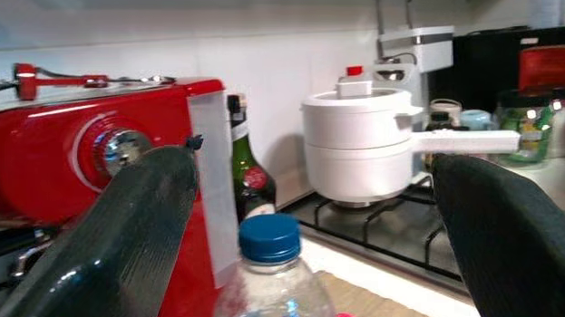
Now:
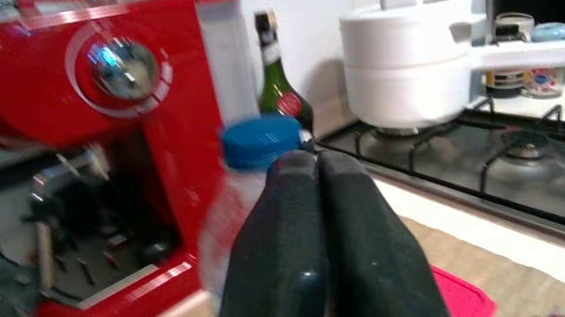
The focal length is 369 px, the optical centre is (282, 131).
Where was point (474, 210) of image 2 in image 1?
[421, 280]
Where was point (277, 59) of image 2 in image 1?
[245, 135]
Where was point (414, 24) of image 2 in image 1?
[365, 112]
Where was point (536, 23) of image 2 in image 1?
[462, 109]
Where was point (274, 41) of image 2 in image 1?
[243, 119]
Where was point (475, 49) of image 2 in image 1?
[416, 134]
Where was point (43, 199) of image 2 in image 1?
[21, 276]
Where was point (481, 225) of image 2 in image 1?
[427, 294]
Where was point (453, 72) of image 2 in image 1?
[398, 155]
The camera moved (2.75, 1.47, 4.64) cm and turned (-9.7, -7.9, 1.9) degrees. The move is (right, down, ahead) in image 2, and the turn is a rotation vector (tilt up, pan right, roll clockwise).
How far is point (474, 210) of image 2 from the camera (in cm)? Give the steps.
In image 1: (421, 280)
Lens distortion: small
Corrected for the turn = (421, 280) rotated by (9.7, 7.9, -1.9) degrees = (478, 213)
Parallax in x = 478 − 474 = 4 px, too small to triangulate
Depth ≈ 41.2 cm
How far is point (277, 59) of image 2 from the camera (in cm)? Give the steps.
In image 1: (245, 135)
Lens distortion: small
Corrected for the turn = (245, 135) rotated by (9.7, 7.9, -1.9) degrees = (295, 72)
Parallax in x = 295 − 277 = 18 px
Pixels from centre = 295 − 282 = 13 px
Depth = (focal length × move right − pixels from centre × move ahead) / parallax = (369 × 2.75 − 13 × 4.64) / 18 = (1014.75 − 60.32) / 18 = 954.43 / 18 = 53.0 cm
